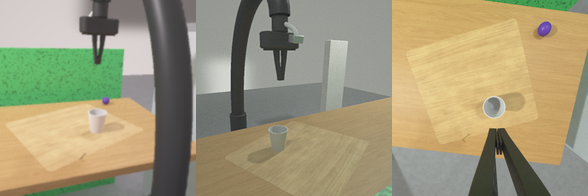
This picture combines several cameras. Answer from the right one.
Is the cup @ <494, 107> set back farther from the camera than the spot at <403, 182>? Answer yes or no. No.
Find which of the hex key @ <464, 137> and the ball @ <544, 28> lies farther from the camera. The hex key is the more distant one.
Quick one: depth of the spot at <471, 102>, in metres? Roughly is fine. Its depth is about 0.40 m.
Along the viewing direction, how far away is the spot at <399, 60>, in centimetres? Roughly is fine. 38 cm from the camera.
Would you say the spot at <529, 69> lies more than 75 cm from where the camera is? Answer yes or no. No.
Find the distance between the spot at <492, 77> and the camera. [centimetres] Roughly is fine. It's 38 cm away.
